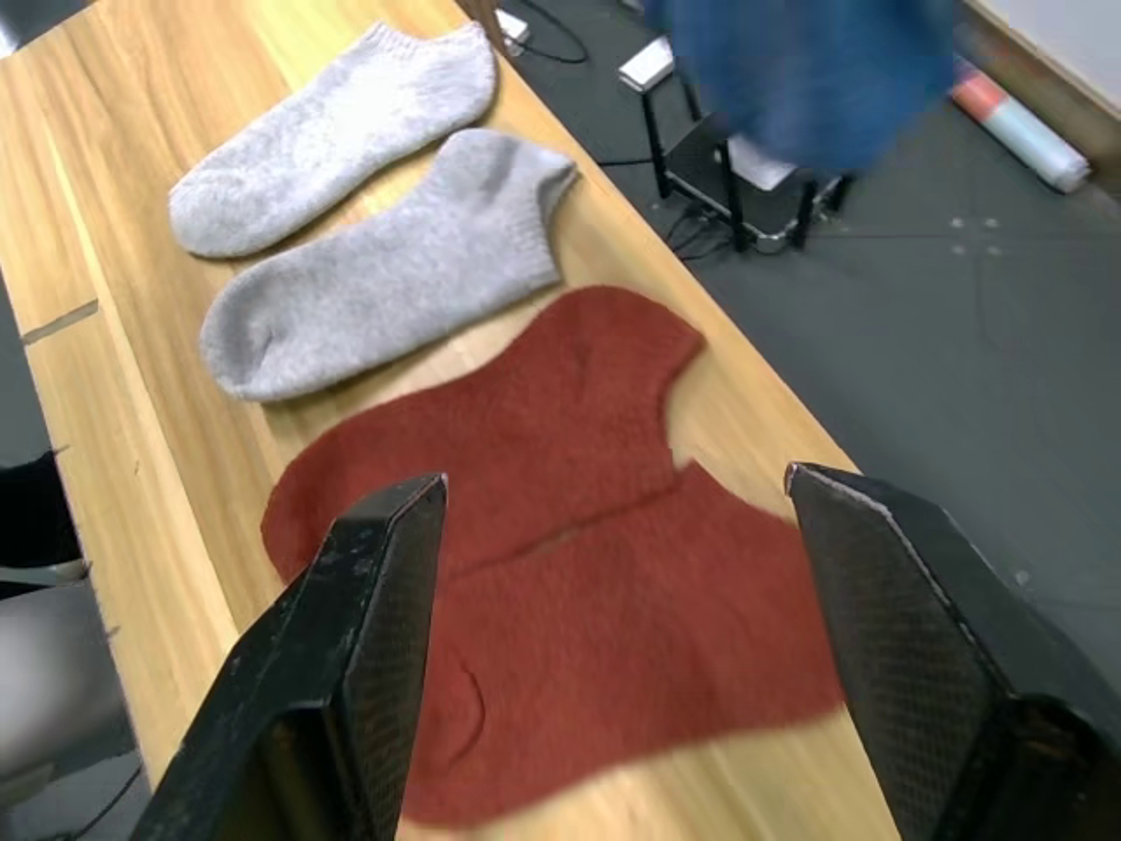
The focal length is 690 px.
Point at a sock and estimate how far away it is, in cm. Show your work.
Position in the image: (394, 91)
Edges: (173, 228), (484, 35)
Span in pixels = sqrt((484 - 173)^2 + (228 - 35)^2) = 366 px
True span ≈ 19.3 cm
Depth = focal length * true span / span in pixels = 690 * 19.3 / 366 = 36.4 cm
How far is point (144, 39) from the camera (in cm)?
44.5
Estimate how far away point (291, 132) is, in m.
0.372
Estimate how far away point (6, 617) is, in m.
0.344
